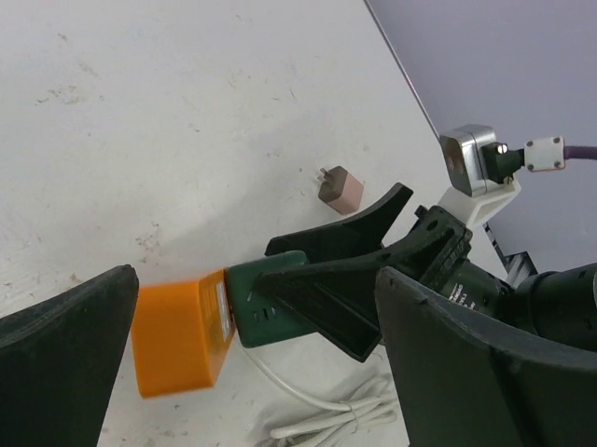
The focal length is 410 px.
**Question:** A time-of-flight sensor at the camera times light round trips. Which gives the shorter round trip: the beige plug or the green block near <269, 325>? Format: JSON
**Answer:** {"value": "the green block"}

**Question:** Sweeping the orange socket strip away from the beige plug means moving it which way in the image, left or right? Format: JSON
**Answer:** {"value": "left"}

**Question:** Someone faces the lens and wants the beige plug. Starting from the orange socket strip, which way should they reach, their left or right? Format: JSON
**Answer:** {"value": "left"}

**Question:** If the image is covered over from the top downward, is the green block near <269, 325> hidden before the beige plug? Format: JSON
**Answer:** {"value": "no"}

**Question:** If a torch held at the camera lights two identical objects, which ends up lit more weakly, the green block near <269, 325> or the beige plug? Format: JSON
**Answer:** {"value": "the beige plug"}

